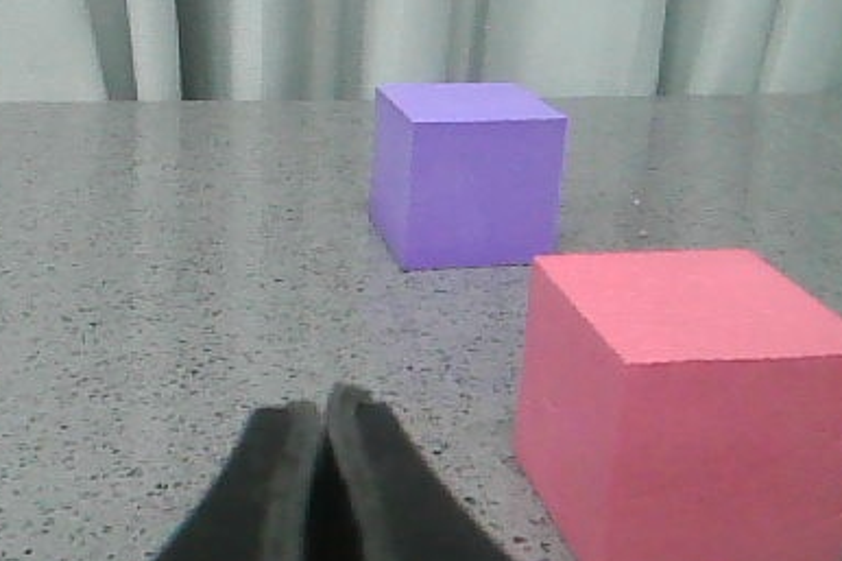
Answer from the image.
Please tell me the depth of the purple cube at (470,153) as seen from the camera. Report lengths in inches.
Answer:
15.7 in
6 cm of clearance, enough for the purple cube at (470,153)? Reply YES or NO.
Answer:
NO
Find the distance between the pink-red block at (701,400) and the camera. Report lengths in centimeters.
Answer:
22.7 cm
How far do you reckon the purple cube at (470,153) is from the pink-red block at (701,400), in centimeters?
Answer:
18.5 cm
